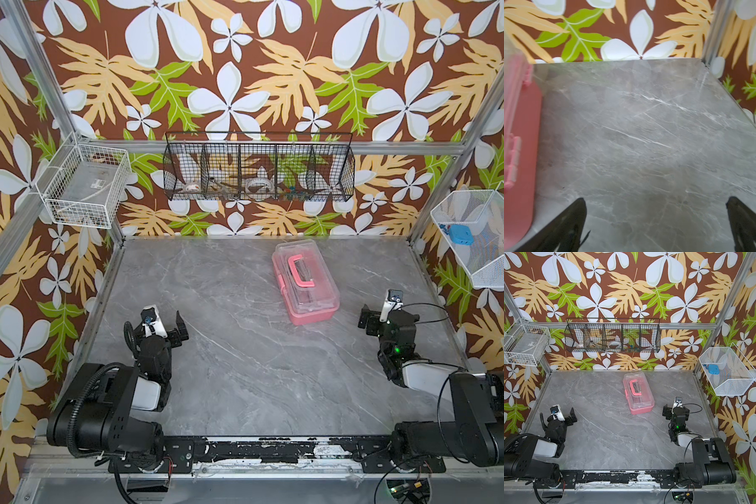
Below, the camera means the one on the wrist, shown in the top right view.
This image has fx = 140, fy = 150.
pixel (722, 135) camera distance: 23 centimetres.
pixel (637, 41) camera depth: 42 centimetres.
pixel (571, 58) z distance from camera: 45 centimetres.
